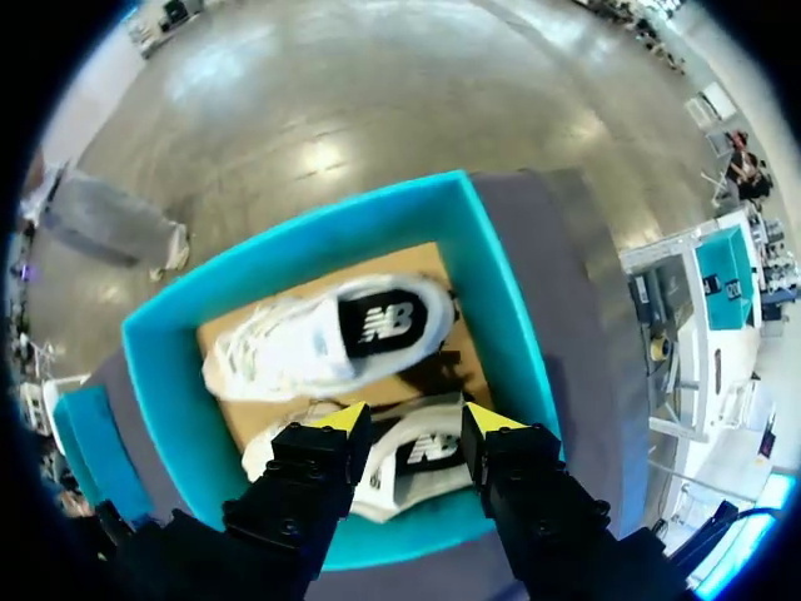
Operator: Say the depth of the teal shoebox near <438, 209>. In centimeters, please. Round it. Answer in JSON.
Robot: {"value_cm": 23}
Operator: check: width of the shoe near <332, 343> < 13 cm? Answer in JSON.
Robot: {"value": true}
Operator: The teal shoebox near <438, 209> from the shoe near <332, 343>, distance (centimeters)? Round it. Answer in JSON.
Robot: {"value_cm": 15}
